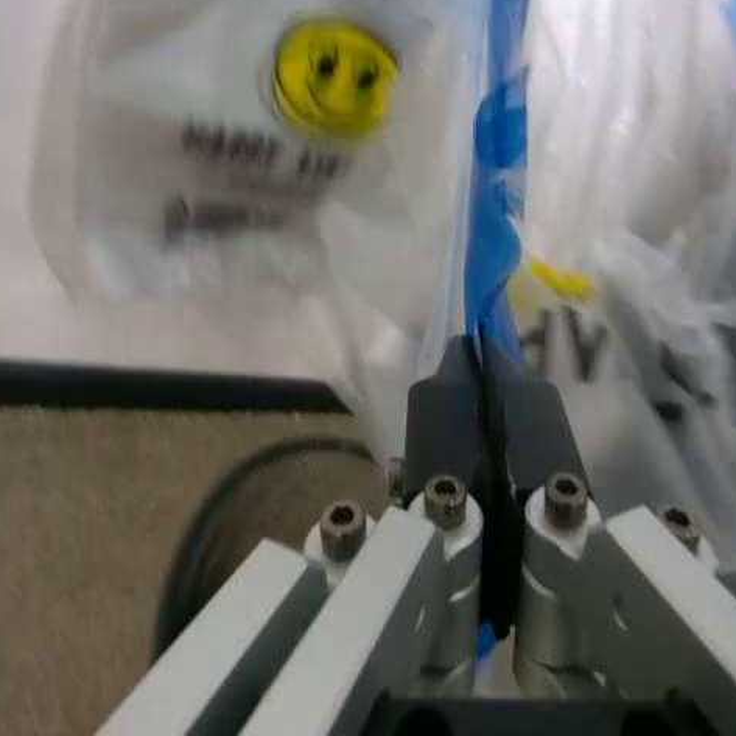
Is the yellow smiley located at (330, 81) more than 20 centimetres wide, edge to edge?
no
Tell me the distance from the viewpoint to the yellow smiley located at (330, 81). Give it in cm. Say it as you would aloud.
thirty-nine centimetres
